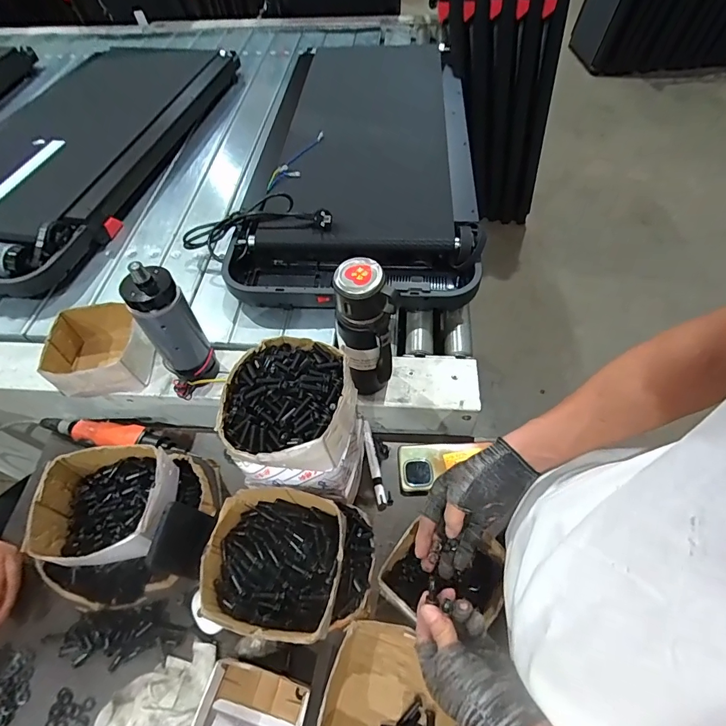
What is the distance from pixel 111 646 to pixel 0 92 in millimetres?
1684

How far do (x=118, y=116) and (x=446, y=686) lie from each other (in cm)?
161.8

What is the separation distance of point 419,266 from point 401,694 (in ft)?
2.219

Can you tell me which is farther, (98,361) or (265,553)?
(98,361)

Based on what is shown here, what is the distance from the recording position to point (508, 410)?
1460mm

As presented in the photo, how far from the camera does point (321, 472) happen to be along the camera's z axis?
523 mm

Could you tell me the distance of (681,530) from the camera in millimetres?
265

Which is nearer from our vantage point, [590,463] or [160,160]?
[590,463]

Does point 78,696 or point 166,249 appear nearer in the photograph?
point 78,696

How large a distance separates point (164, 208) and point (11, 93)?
90.9 cm

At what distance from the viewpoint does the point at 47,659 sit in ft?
1.902

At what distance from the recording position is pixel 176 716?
0.511 m

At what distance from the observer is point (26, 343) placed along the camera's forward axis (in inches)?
31.11

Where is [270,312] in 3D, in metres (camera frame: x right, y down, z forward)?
(-0.175, -0.095, 0.808)

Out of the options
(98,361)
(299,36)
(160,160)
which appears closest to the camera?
(98,361)

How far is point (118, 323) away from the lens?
77.2 centimetres

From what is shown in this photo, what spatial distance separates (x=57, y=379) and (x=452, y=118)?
1.043 m

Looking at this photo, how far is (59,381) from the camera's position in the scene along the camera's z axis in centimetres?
67.4

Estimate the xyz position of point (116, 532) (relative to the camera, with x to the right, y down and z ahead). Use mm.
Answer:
(-324, 223, 562)

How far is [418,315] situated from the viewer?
79.1 centimetres

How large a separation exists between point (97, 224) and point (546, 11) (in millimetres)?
1540

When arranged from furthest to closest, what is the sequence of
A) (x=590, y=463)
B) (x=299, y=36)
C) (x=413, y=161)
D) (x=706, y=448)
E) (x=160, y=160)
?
(x=299, y=36) > (x=413, y=161) > (x=160, y=160) > (x=590, y=463) > (x=706, y=448)

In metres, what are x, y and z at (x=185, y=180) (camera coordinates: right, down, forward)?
(-0.483, -0.496, 1.158)
